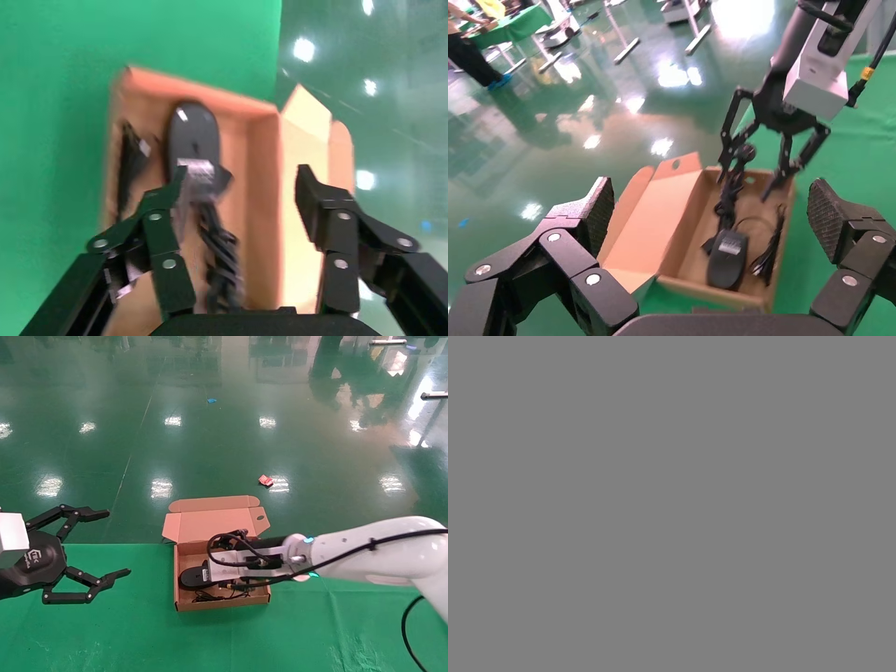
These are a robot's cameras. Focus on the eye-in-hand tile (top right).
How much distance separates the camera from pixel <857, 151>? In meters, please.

0.558 m.

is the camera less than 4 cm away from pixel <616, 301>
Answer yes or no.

No.

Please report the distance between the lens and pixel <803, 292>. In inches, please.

17.0 in.

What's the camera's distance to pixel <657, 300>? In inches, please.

20.4 in.

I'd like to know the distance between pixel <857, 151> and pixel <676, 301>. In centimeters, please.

43.5 cm.

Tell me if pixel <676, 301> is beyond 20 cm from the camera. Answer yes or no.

Yes.

